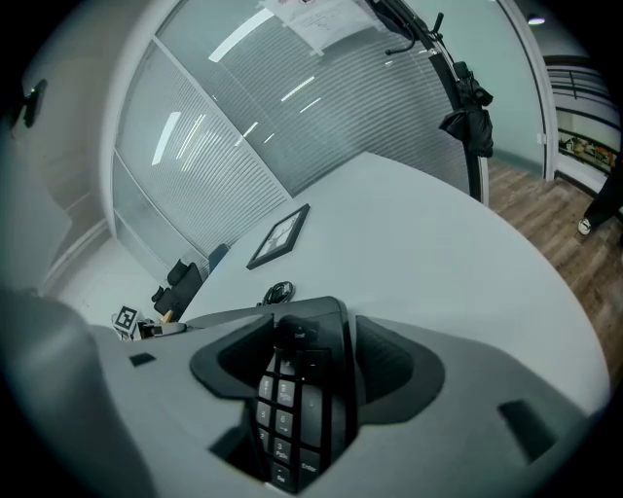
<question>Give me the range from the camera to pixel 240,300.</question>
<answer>It's about 26 cm away.</answer>
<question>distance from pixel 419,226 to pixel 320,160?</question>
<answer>66 cm</answer>
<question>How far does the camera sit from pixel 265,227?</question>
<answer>I'd say 65 cm.</answer>
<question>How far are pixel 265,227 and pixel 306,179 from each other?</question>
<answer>They're about 33 cm apart.</answer>
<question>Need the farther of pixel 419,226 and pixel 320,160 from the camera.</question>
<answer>Probably pixel 320,160.</answer>
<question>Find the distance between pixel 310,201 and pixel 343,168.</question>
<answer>Somewhere around 24 cm.</answer>
